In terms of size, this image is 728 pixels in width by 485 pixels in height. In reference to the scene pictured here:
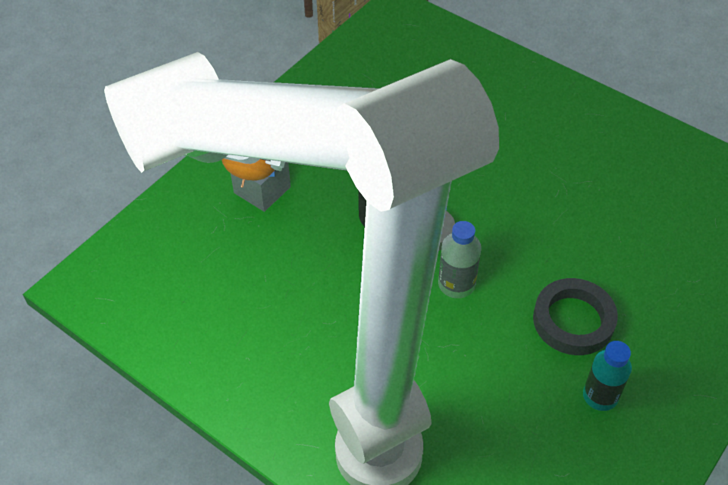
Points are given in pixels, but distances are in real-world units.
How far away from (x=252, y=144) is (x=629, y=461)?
700 millimetres

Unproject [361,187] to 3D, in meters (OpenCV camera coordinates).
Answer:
(-0.002, -0.041, 0.720)

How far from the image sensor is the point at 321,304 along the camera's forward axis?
1357mm

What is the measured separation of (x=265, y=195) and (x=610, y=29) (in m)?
2.030

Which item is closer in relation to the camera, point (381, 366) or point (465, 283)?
point (381, 366)

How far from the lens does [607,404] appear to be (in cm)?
123.9

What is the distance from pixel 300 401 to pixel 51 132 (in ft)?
6.133

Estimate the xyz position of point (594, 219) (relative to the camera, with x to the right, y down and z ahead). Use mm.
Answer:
(348, -35, 1449)

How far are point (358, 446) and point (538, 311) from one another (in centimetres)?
36.1

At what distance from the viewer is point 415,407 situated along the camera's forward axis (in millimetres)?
1099

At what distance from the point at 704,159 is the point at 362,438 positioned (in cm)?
78.2

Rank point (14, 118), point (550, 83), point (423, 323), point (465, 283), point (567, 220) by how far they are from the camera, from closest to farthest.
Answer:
point (423, 323)
point (465, 283)
point (567, 220)
point (550, 83)
point (14, 118)

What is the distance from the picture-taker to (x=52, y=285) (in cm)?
137.8

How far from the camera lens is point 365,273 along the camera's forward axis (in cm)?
84.3

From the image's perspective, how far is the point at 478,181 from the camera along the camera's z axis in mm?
1495

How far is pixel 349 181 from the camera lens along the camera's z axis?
149.6 centimetres

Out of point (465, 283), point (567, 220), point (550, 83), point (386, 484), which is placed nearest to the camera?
point (386, 484)

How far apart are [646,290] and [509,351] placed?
22.7 centimetres

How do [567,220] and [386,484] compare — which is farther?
[567,220]

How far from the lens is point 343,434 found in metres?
1.138

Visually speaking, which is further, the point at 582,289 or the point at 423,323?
the point at 582,289

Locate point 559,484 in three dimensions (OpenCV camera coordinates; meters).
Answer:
(0.242, 0.300, 1.192)

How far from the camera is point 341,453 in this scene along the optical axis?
1.181m
